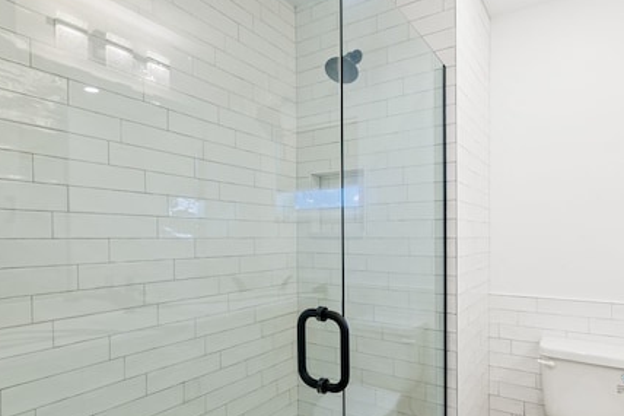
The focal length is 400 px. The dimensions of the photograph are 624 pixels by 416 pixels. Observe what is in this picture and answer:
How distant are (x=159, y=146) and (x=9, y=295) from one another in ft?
2.06

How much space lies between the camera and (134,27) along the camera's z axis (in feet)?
4.48

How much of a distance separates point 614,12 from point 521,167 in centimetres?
84

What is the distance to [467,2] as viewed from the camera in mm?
1915

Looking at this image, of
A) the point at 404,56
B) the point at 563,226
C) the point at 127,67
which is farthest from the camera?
the point at 563,226

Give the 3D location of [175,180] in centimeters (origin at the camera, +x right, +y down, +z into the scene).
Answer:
(-47, -9, 144)

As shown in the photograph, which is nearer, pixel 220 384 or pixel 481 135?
pixel 220 384

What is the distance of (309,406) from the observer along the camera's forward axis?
159cm

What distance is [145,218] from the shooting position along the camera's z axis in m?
1.34

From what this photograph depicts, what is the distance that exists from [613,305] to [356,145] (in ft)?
5.07

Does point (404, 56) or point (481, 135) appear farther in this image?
point (481, 135)

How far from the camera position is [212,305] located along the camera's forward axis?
4.94 feet

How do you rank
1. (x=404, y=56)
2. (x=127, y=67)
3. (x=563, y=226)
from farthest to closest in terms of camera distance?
(x=563, y=226), (x=404, y=56), (x=127, y=67)

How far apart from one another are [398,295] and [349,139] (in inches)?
26.7

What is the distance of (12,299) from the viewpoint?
3.30 ft

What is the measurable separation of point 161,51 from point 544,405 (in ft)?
7.49

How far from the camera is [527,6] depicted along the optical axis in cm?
218

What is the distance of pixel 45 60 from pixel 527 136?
212 cm

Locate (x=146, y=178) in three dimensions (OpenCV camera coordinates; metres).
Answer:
(-0.54, -0.09, 1.36)

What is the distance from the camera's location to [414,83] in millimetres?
1714

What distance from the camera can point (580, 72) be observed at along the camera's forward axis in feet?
6.65

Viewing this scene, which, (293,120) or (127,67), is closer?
(127,67)

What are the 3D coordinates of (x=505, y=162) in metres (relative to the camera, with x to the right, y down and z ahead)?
(1.09, -0.25, 2.18)
